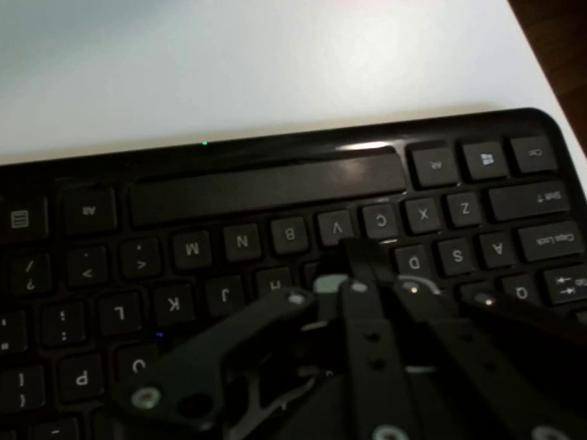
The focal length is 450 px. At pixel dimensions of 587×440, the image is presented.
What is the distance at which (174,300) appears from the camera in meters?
0.166

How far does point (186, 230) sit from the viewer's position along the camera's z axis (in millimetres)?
173

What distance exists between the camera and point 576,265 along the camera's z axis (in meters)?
0.195

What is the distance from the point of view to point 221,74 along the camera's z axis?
20.5 centimetres

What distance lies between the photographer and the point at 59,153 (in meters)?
0.185

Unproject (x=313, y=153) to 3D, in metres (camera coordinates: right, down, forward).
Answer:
(0.008, -0.028, 0.190)

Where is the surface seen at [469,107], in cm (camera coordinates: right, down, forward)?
(8.5, -5.4, 22.2)

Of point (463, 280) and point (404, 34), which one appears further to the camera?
point (404, 34)

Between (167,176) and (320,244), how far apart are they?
0.220 ft

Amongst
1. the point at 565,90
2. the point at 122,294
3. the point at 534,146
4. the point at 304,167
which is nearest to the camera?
the point at 122,294

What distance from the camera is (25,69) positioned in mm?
189

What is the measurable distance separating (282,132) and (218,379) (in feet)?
0.440

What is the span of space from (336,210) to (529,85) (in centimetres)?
12.7

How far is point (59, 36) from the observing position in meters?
0.194

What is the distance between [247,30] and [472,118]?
0.367 ft

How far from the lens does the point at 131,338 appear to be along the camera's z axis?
162mm

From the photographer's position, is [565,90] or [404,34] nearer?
[404,34]

